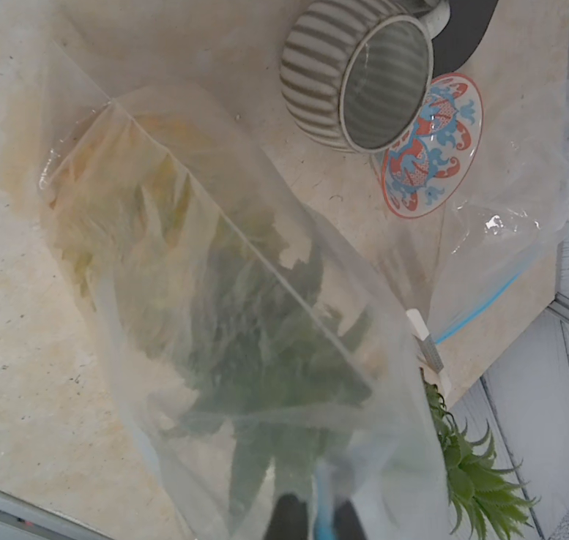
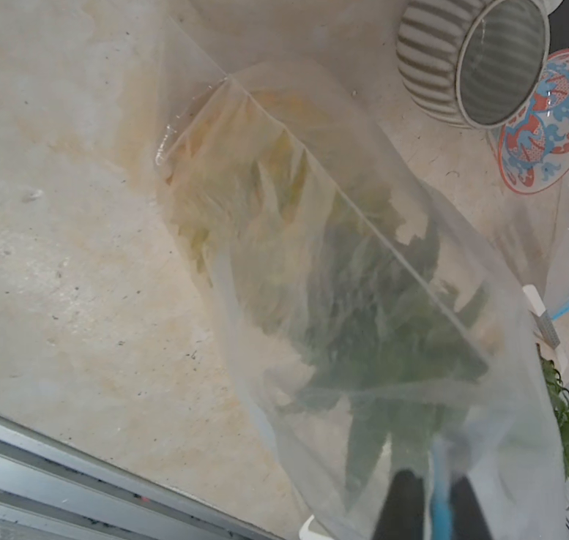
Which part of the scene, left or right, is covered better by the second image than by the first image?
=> Left
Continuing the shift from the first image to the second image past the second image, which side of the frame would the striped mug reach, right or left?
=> Right
